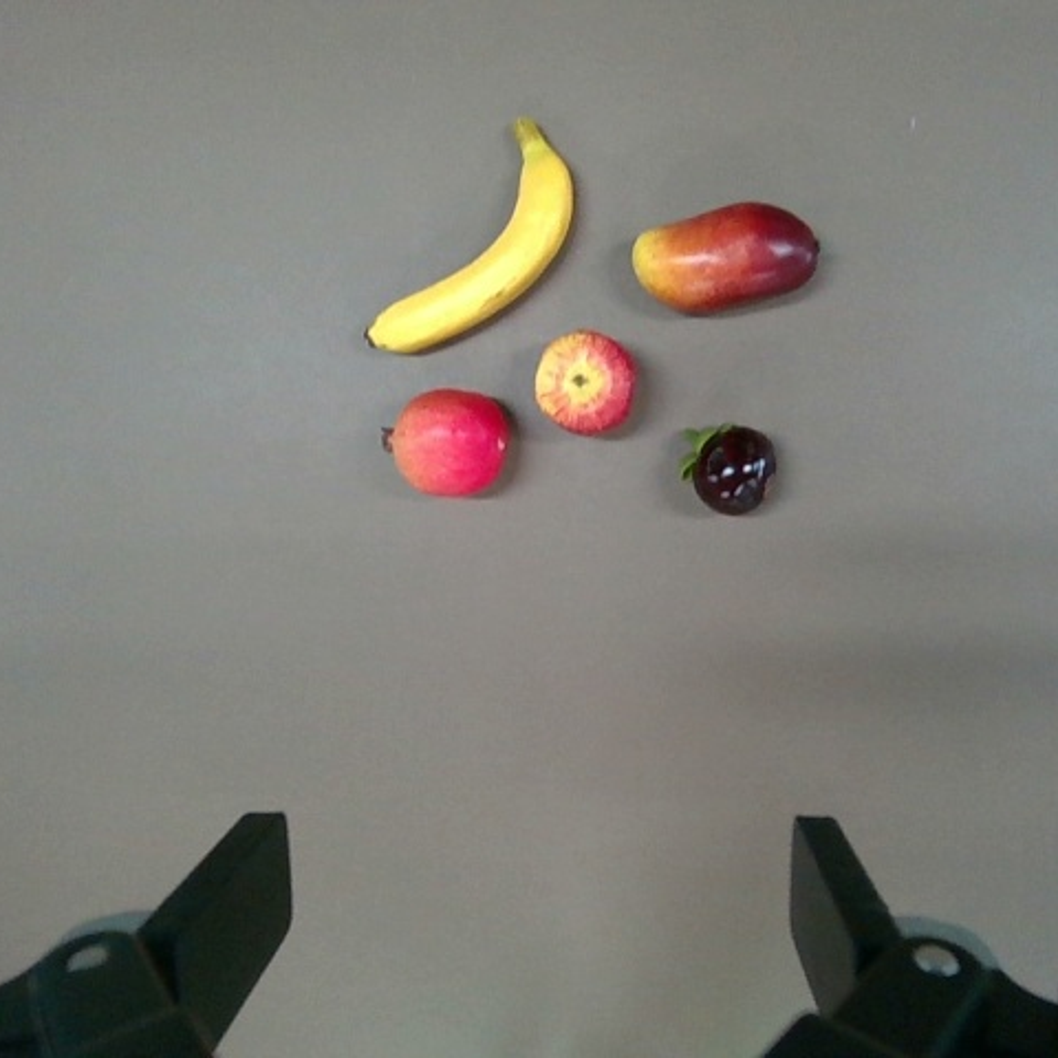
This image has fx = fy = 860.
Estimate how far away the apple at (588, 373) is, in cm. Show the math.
Physical size ≈ 6.5 cm
Edges: (570, 431), (601, 336)
Apparent size = √((601 − 570)² + (431 − 336)²) = 100 px
Depth = focal length × physical size ÷ apparent size = 860 × 6.5 ÷ 100 = 55.9 cm
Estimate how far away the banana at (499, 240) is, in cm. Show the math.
Physical size ≈ 16.5 cm
Edges: (421, 351), (558, 157)
Apparent size = √((558 − 421)² + (351 − 157)²) = 237 px
Depth = focal length × physical size ÷ apparent size = 860 × 16.5 ÷ 237 = 59.9 cm
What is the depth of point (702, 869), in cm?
66.4
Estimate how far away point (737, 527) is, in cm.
62.9
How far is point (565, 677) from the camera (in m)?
0.654
